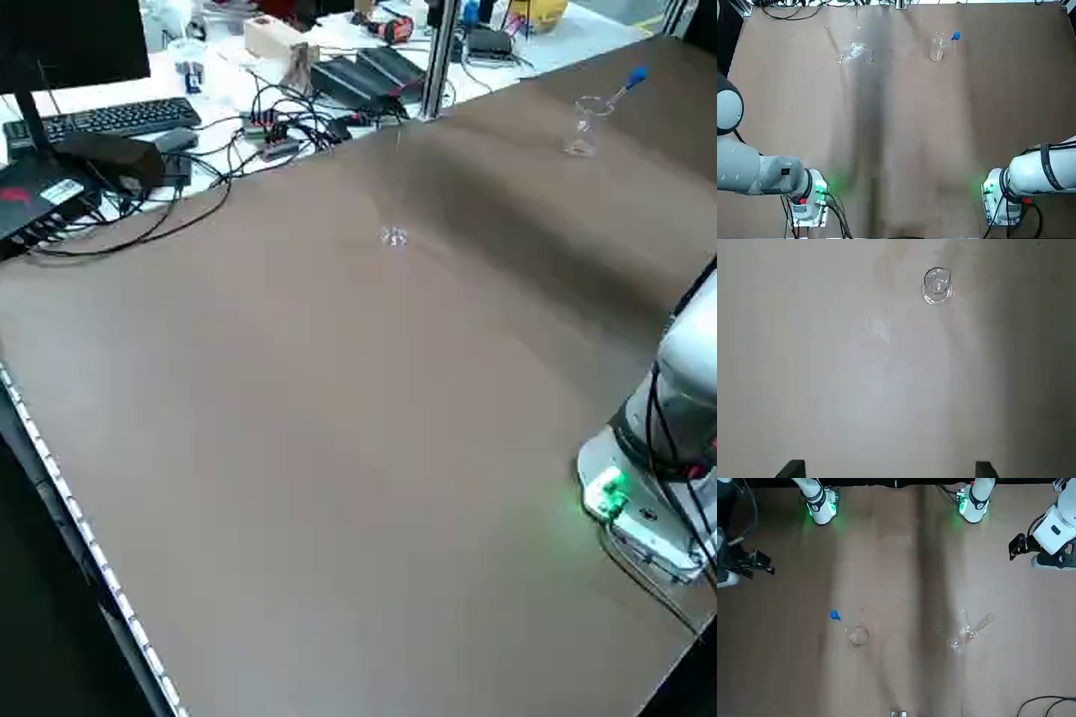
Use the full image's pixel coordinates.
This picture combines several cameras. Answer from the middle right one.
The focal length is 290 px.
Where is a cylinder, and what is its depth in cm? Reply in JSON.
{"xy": [936, 287], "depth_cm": 56.5}
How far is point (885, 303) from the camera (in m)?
0.581
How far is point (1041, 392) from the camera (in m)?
0.596
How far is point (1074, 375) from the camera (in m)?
0.583
